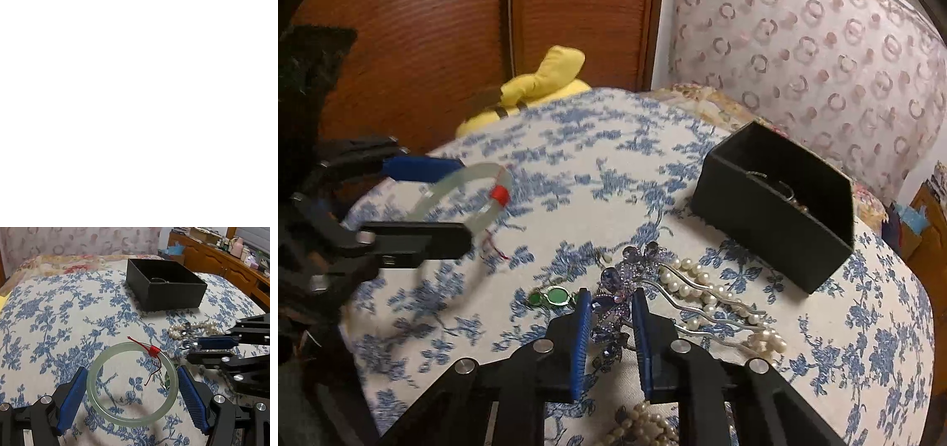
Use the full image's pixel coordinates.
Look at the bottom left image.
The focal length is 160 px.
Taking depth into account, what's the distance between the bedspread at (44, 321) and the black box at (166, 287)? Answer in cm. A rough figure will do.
Roughly 21 centimeters.
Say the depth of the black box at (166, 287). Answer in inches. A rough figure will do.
Roughly 10 inches.
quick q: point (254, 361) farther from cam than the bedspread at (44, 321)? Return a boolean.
False
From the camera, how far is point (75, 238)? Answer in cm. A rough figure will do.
Roughly 161 centimeters.
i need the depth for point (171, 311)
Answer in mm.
Roughly 286 millimeters.
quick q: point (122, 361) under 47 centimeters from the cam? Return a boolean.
True
